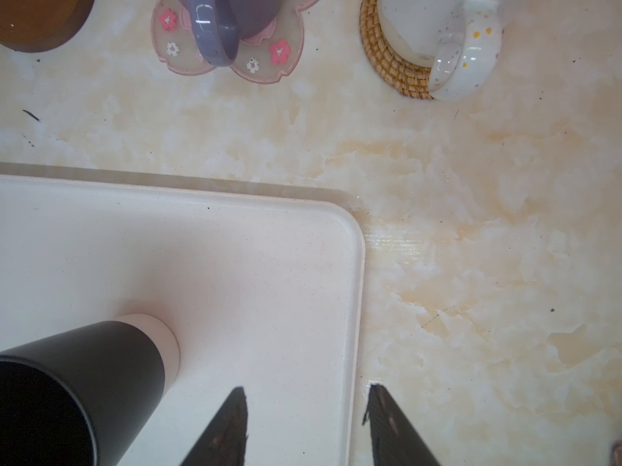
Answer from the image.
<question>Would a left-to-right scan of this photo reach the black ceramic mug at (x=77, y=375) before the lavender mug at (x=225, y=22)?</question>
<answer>yes</answer>
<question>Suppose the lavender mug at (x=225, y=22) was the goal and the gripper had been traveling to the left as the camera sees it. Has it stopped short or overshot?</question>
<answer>stopped short</answer>
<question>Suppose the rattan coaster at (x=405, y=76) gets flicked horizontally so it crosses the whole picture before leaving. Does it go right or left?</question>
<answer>left</answer>
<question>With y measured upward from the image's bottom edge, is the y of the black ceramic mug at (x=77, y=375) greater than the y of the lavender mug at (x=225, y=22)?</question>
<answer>no</answer>
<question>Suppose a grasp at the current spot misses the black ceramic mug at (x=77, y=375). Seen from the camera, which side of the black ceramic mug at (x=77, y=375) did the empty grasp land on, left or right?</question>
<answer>right</answer>
